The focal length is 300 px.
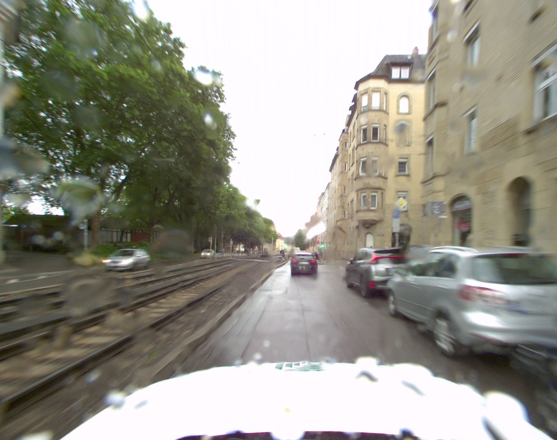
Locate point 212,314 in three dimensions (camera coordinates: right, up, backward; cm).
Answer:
(-144, -209, -662)

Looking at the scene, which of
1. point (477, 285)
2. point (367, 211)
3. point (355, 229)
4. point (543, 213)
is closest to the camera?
point (477, 285)

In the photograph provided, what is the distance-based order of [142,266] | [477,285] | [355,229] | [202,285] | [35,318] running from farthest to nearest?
[355,229] → [142,266] → [202,285] → [35,318] → [477,285]

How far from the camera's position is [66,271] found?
61.0ft

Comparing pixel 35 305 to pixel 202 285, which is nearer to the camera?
pixel 35 305

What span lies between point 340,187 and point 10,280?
37.1m

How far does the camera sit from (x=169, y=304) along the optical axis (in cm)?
866

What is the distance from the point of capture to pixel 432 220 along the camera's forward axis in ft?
48.5

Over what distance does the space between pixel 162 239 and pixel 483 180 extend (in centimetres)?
5826

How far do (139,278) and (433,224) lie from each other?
48.3 feet

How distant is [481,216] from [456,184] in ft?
7.78

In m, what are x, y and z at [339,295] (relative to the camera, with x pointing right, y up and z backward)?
(2.08, -2.53, -9.84)

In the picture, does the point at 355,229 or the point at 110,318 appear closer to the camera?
the point at 110,318

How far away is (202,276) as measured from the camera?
1696cm

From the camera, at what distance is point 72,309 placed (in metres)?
6.91

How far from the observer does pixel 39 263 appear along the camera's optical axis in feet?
70.6

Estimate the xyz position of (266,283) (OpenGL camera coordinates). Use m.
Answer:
(-0.48, -2.83, -13.20)

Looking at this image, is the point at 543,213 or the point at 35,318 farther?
the point at 543,213

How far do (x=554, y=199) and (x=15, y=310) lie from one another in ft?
45.6

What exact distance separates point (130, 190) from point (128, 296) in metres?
35.6

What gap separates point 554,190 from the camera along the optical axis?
7.57 meters

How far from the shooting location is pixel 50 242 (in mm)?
33938

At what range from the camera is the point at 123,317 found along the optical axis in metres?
6.91
